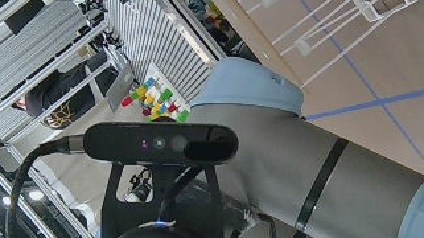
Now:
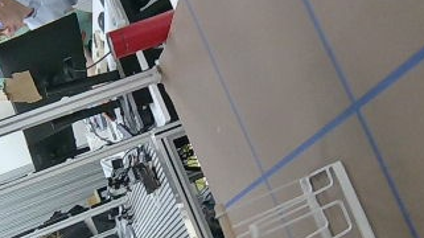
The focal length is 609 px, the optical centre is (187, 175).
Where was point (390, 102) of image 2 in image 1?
out of view
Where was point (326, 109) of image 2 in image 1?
out of view
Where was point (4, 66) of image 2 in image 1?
out of view
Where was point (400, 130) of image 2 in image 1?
out of view
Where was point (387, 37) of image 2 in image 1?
out of view
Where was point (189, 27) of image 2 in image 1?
out of view
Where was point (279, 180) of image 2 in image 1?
out of view
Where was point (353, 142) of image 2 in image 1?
out of view
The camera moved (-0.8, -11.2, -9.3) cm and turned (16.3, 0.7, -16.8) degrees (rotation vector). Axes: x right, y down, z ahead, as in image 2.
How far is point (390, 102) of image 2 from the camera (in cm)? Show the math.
Same point in image 1: out of view, so can't triangulate
Depth ≈ 68.9 cm
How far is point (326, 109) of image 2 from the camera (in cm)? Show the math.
Same point in image 1: out of view, so can't triangulate
Depth ≈ 83.2 cm
